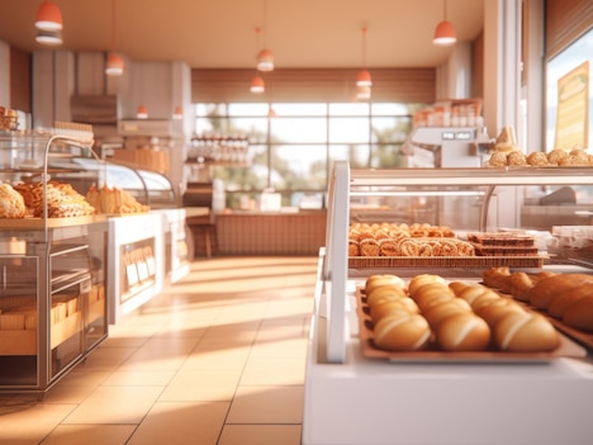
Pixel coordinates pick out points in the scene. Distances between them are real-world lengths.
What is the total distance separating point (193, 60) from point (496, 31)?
22.0 ft

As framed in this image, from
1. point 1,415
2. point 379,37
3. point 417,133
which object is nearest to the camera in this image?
point 1,415

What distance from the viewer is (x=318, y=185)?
11.6m

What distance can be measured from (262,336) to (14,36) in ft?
23.7

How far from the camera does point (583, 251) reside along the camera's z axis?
8.01 ft

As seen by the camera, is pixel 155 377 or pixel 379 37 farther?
pixel 379 37

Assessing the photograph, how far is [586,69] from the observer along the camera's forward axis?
221 inches

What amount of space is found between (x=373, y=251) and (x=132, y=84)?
9.44m

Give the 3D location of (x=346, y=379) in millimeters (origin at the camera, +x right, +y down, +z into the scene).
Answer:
(97, 305, 1217)

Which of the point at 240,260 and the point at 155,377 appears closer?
the point at 155,377

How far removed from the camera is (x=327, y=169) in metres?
11.6

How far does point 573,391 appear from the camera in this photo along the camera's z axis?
121 centimetres

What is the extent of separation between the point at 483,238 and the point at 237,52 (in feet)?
28.3

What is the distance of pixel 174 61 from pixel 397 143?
14.1 ft

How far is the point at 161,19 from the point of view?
8.55 meters

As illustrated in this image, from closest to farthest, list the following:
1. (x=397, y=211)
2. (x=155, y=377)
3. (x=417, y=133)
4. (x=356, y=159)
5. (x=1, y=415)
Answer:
(x=1, y=415) → (x=155, y=377) → (x=417, y=133) → (x=397, y=211) → (x=356, y=159)

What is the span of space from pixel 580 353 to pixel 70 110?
33.9 ft

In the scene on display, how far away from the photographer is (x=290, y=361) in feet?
12.5

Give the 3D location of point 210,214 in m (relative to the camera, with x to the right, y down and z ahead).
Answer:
(-1.42, -0.13, 10.34)

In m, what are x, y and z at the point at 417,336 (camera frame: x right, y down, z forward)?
(0.25, 0.23, 1.29)

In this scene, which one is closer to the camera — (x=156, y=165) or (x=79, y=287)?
(x=79, y=287)

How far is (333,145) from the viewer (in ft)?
38.7

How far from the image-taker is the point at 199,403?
9.96ft
